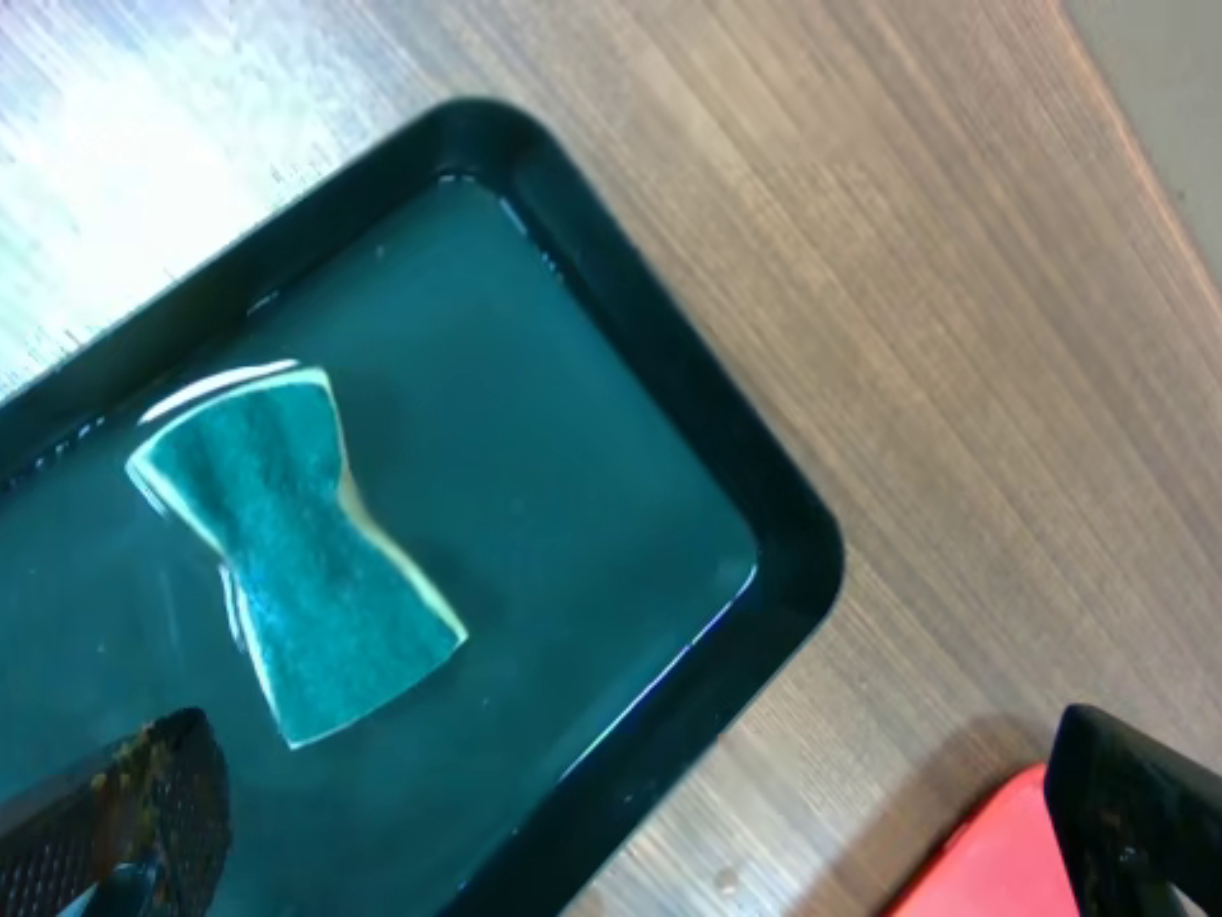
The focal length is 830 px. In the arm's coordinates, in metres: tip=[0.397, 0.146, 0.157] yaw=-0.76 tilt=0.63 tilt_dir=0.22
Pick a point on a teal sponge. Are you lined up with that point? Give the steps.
Teal sponge: at (306, 587)
Where the gripper would land if it went straight down: (432, 604)
Offset right in the picture ~ -0.034 m
Offset up in the picture ~ 0.007 m
Picture right, in the arm's axes = (cos(yaw), sin(yaw)) = (cos(-0.76), sin(-0.76)) = (0.725, -0.689)
Picture up, in the arm's axes = (-sin(yaw), cos(yaw)) = (0.689, 0.725)
Move = offset right * picture right + offset up * picture up = -0.034 * (0.725, -0.689) + 0.007 * (0.689, 0.725) = (-0.020, 0.029) m
New position = tip + move = (0.397, 0.146) + (-0.020, 0.029) = (0.377, 0.175) m
Distance to move = sqrt((-0.020)**2 + 0.029**2) = 0.035 m
Lined up (within 0.02 m)? 0.035 >= 0.02, so no
